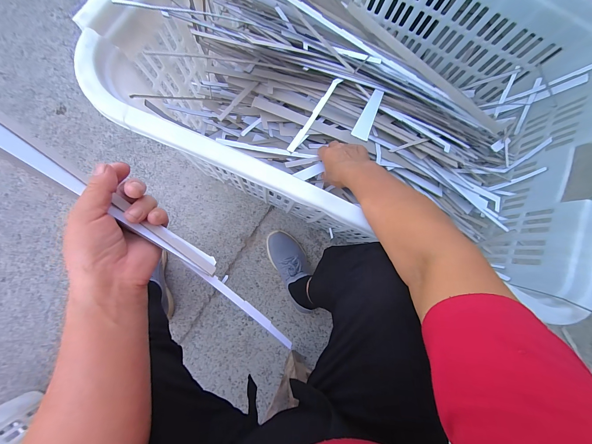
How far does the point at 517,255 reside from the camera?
0.495 m

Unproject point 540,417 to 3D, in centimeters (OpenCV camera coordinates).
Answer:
(12.6, 10.0, 13.0)

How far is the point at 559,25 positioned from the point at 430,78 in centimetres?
22.2

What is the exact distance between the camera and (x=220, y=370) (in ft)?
2.229

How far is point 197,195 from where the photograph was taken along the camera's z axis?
2.340ft

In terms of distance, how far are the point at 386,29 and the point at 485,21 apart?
20.4 cm

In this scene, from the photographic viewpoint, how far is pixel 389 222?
0.292m

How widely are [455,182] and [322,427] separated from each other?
0.533 m

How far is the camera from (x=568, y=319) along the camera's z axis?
0.361 meters

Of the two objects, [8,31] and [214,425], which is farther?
[8,31]

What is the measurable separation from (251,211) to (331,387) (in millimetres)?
494

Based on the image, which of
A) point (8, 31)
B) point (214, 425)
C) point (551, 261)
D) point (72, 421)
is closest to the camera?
point (72, 421)

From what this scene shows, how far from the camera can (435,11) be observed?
53.9cm

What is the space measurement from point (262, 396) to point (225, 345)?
167 mm

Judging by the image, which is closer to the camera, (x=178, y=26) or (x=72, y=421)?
(x=72, y=421)

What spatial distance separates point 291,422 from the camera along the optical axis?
355mm

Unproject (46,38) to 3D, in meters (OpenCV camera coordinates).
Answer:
(-0.684, -0.504, 0.693)

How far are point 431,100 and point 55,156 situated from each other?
3.152 ft

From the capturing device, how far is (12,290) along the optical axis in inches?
25.15

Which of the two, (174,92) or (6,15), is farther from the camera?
(6,15)

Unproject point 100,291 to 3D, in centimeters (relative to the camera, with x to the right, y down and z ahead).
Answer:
(-16.2, 5.8, 20.9)

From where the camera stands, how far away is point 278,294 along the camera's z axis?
2.363 feet

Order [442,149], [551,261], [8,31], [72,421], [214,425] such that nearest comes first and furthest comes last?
[72,421] < [214,425] < [551,261] < [442,149] < [8,31]
